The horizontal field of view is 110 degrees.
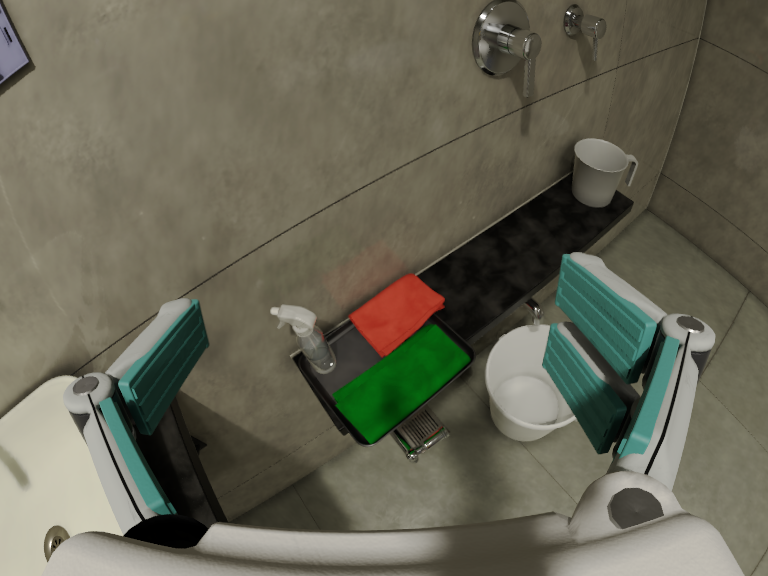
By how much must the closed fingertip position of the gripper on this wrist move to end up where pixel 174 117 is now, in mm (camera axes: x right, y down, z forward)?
(-211, -183, 212)

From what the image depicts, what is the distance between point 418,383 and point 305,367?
204 millimetres

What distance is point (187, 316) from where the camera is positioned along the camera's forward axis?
116 millimetres

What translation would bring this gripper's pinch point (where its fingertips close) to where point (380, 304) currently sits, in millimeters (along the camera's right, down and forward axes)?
(-5, 20, 594)

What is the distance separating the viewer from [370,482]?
111.0 cm

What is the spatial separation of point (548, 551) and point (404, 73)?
532 millimetres

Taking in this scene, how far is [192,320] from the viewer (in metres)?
0.118

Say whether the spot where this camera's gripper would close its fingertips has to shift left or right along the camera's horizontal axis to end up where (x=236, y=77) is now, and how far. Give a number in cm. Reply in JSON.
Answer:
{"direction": "left", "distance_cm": 15.1}

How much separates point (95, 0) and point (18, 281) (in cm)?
31.0

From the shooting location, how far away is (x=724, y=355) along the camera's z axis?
1115mm

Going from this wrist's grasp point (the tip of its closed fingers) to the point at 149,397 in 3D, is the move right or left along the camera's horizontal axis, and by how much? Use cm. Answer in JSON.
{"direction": "left", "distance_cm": 6.0}

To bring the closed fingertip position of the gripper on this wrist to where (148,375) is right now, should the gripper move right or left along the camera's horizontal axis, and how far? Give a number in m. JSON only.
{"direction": "left", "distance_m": 0.060}

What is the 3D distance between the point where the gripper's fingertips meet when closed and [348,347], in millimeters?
583

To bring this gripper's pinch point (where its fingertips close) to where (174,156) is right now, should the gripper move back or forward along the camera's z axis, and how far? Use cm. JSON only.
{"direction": "forward", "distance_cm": 23.8}

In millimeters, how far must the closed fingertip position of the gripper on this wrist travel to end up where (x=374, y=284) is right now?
593

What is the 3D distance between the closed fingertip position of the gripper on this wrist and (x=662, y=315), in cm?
8.5

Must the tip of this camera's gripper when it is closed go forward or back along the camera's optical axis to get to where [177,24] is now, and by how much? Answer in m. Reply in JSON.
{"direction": "forward", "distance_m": 0.152}

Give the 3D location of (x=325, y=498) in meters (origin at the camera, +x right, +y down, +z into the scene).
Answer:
(-0.178, 0.642, 1.095)

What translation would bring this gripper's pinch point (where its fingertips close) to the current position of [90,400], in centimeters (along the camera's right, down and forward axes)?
(-6.7, 1.6, -5.6)

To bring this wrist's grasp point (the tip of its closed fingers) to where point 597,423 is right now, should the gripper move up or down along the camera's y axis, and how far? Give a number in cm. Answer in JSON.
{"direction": "down", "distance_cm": 2.8}
